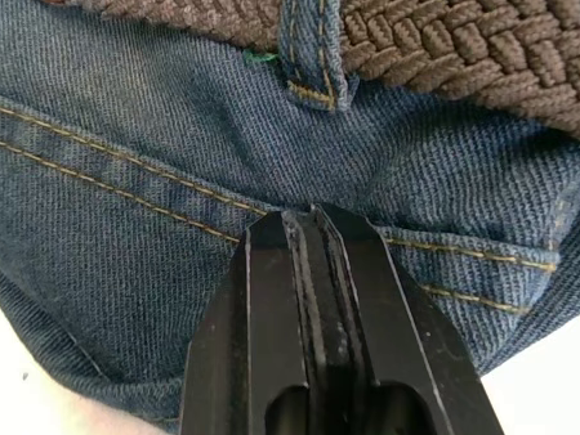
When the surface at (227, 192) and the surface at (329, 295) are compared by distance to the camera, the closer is the surface at (329, 295).
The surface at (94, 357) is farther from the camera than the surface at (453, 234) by 2.4 cm.
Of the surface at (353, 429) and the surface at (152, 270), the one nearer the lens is the surface at (353, 429).
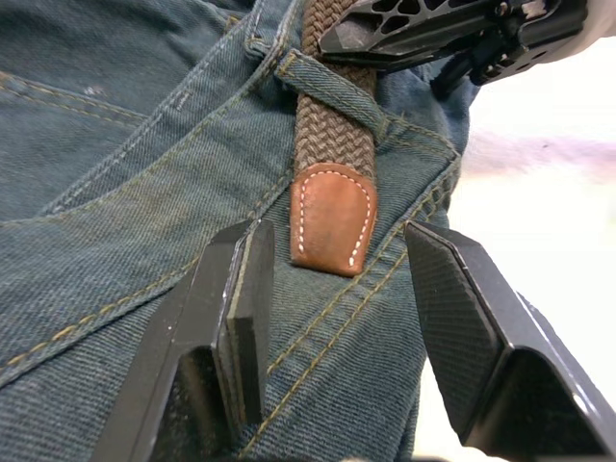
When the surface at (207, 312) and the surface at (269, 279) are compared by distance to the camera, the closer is the surface at (207, 312).
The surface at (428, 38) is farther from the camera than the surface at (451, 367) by 7.7 cm.
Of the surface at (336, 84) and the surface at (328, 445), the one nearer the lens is the surface at (328, 445).
